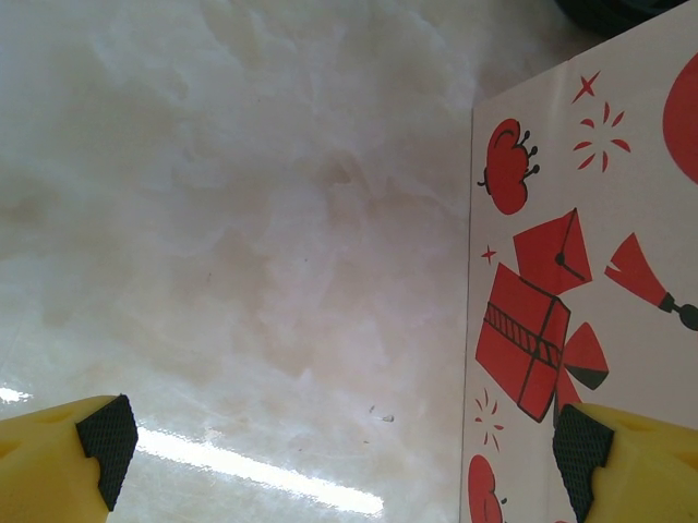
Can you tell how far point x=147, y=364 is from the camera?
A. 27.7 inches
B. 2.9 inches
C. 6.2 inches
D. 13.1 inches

C.

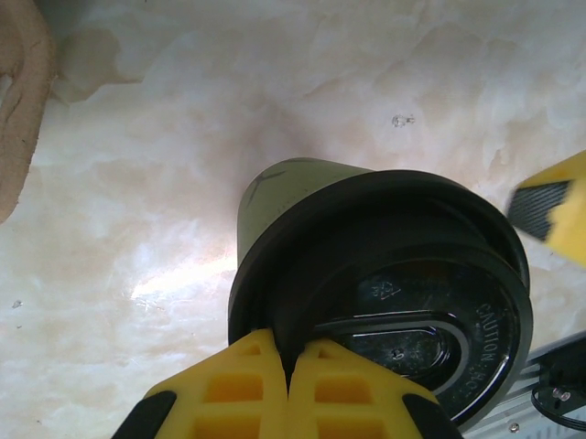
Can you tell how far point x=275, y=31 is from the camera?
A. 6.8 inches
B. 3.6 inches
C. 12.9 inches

A.

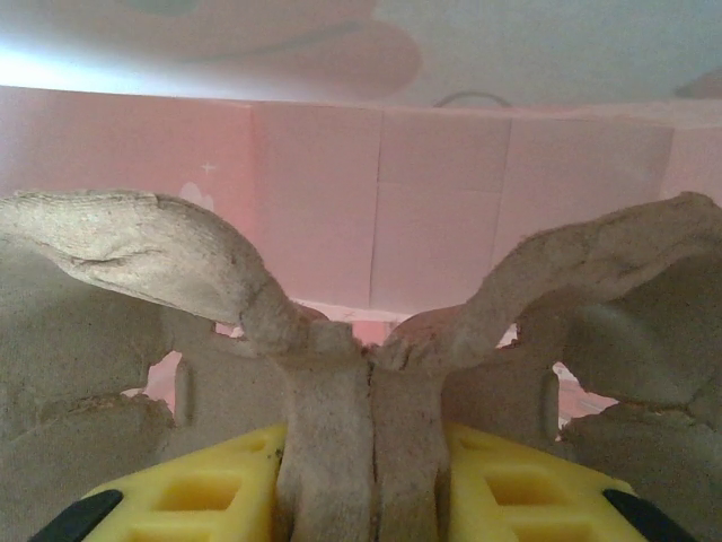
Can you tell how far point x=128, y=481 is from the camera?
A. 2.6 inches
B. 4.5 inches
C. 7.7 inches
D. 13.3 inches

A.

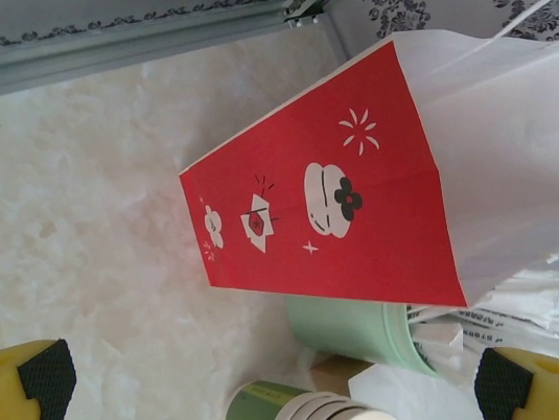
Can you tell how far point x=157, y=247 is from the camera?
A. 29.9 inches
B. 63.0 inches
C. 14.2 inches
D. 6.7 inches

C.

